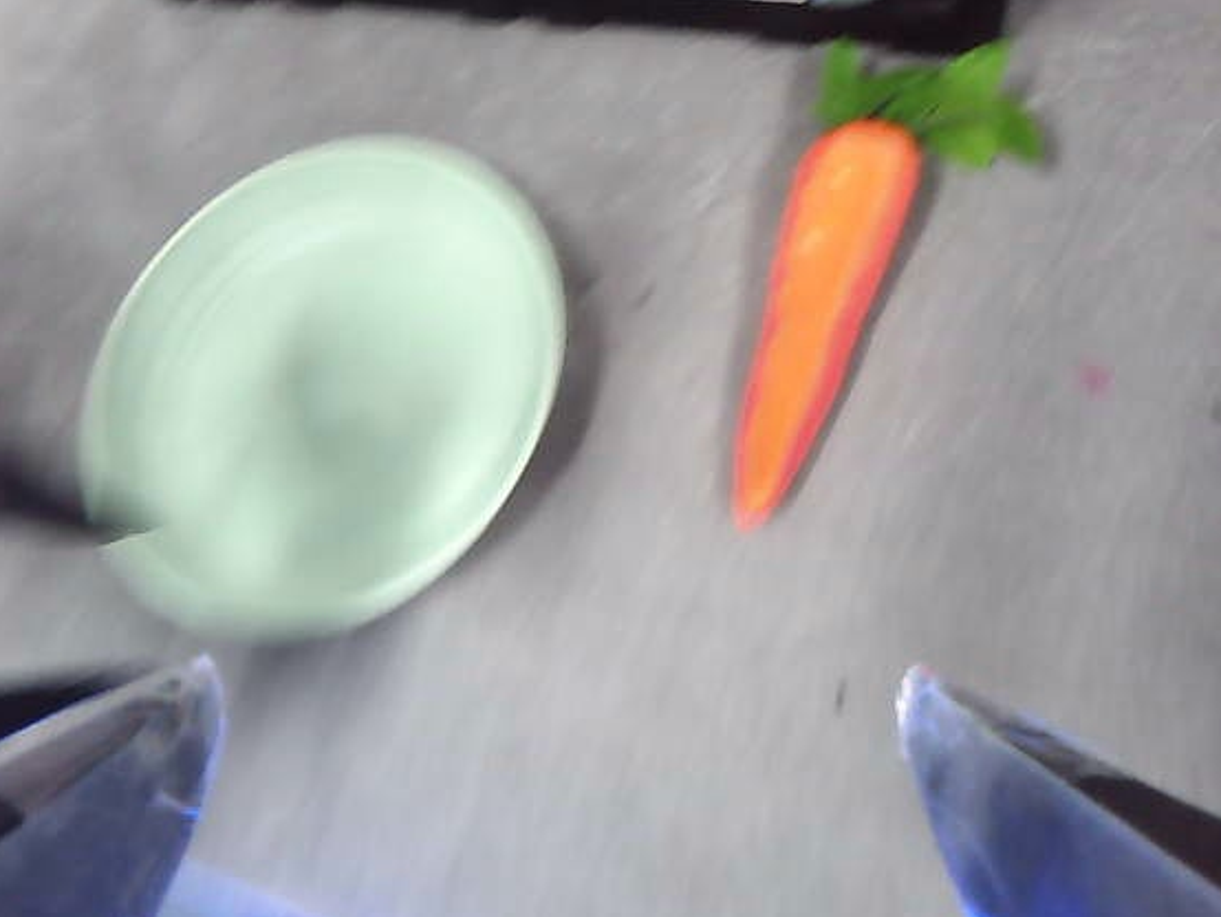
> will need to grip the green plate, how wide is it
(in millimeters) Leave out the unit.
227
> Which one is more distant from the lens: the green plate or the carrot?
green plate
